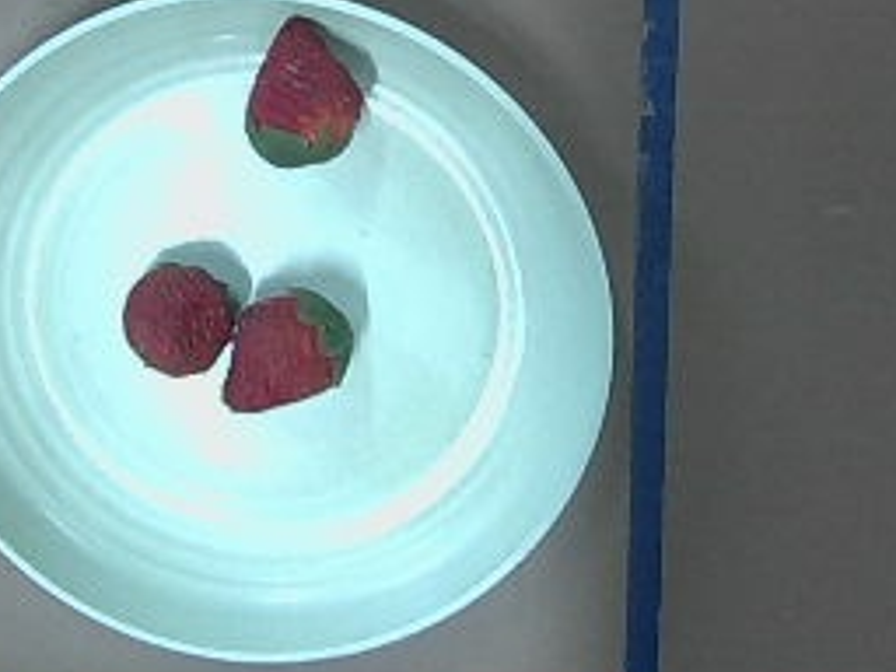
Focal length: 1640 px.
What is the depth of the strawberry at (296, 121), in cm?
42.6
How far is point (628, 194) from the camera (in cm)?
45.3
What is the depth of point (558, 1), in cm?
44.1
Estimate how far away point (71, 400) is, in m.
0.474
